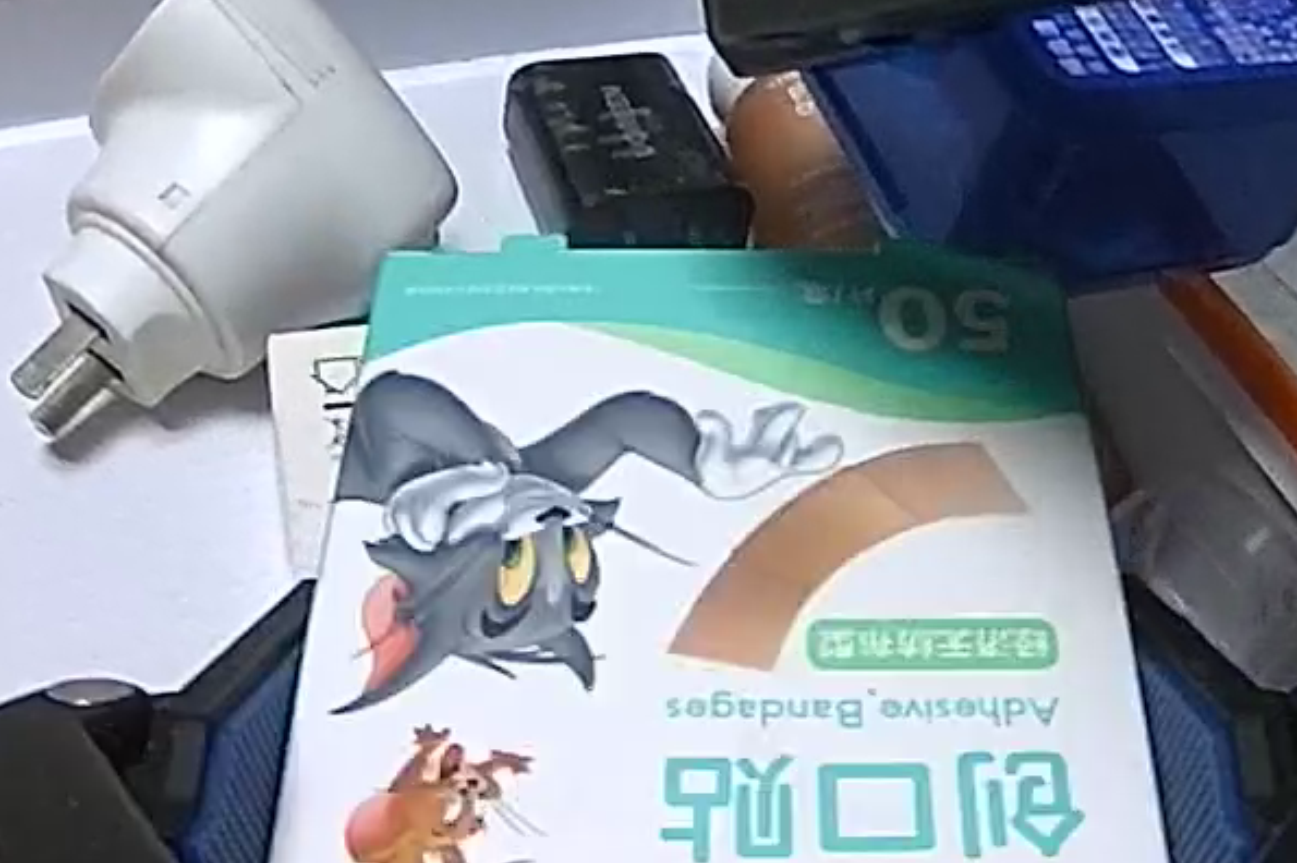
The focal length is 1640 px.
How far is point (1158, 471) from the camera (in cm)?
26.0
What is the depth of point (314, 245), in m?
0.252
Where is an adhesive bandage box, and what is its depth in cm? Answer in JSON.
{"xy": [722, 696], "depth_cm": 12.4}
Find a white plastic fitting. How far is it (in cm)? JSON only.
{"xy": [249, 195], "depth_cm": 24.6}
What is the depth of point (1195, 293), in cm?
26.1
